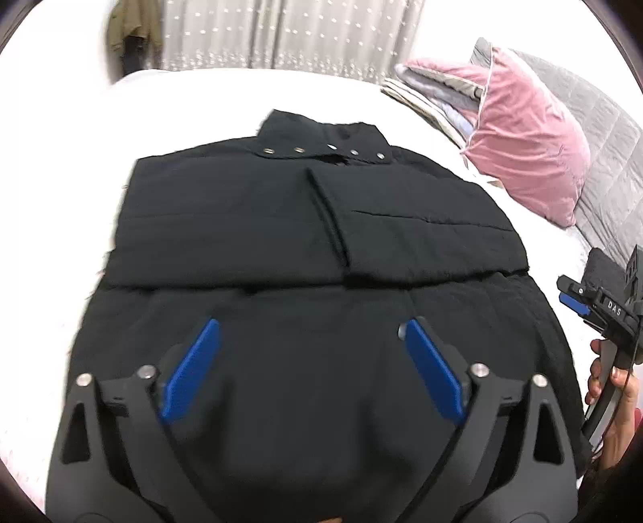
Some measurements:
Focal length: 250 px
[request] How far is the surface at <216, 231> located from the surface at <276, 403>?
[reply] 0.148 m.
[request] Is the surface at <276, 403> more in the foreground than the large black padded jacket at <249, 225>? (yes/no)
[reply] Yes.
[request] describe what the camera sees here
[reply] A black padded jacket lies folded on a white bed, with pink and grey bedding behind it, gripper jaws in the foreground and a hand holding another gripper device at the right.
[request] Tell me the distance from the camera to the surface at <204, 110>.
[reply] 0.457 m.
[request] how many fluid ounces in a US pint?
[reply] A US pint is 16 US fluid ounces.
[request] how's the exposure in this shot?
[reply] It's bright, with the white bedding looking washed out in places.
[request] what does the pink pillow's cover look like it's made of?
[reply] It looks like a soft, slightly shiny fabric, possibly velvet.
